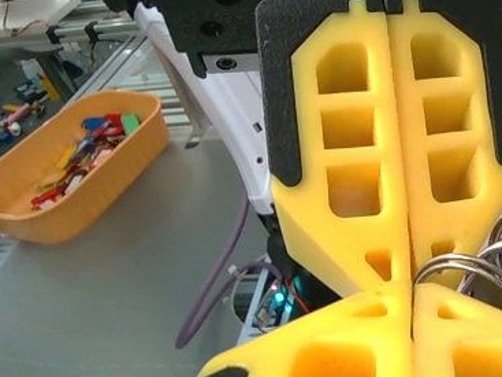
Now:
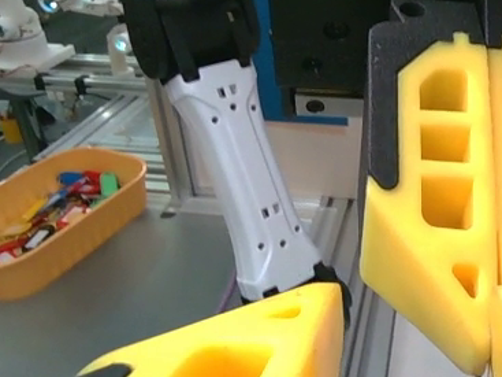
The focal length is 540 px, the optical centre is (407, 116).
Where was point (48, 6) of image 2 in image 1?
out of view
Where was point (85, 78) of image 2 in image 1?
[94, 25]
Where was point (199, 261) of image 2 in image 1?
[226, 184]
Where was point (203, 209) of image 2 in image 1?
[224, 134]
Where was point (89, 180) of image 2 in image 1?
[112, 122]
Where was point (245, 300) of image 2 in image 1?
[261, 218]
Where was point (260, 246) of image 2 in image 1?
[263, 160]
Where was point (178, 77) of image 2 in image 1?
[139, 4]
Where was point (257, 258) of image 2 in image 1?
[262, 173]
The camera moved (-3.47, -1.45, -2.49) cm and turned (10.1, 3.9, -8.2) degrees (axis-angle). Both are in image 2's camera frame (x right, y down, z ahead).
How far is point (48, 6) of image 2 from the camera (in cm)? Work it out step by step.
Match in image 1: out of view, so can't triangulate
Depth by eye: about 109.7 cm
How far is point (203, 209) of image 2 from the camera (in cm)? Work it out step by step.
Match in image 1: (224, 134)
Lens distortion: small
Without the rotation = (224, 134) rotated by (-10.1, -3.9, 8.2) degrees = (171, 202)
Shift in x = 171 - 203 = -32 px
Pixels from centre = 171 - 407 = -236 px
Depth = (focal length * move right - pixels from centre * move ahead) / shift = (540 * (-3.47) - (-236) * (-2.49)) / (-32) = (-1873.8 - 587.64) / (-32) = -2461.44 / (-32) = 76.9 cm
